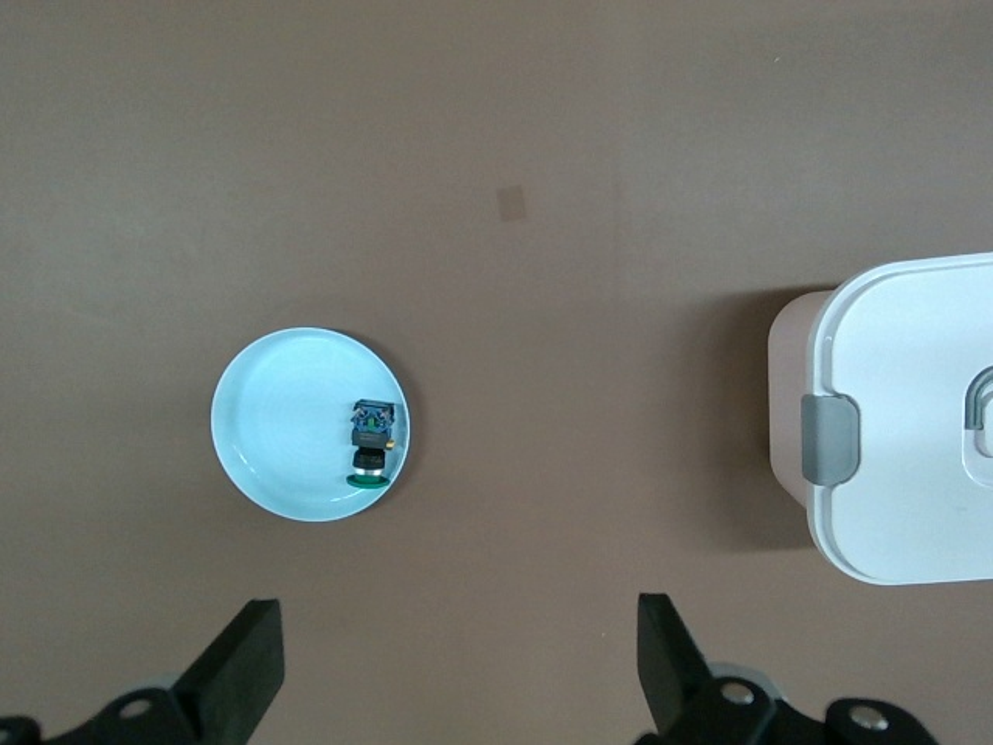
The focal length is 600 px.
what sideways move puts the gripper in line with the blue plate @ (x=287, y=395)?
19 cm left.
How far forward until the jaws are level with the blue plate?
About 41 cm.
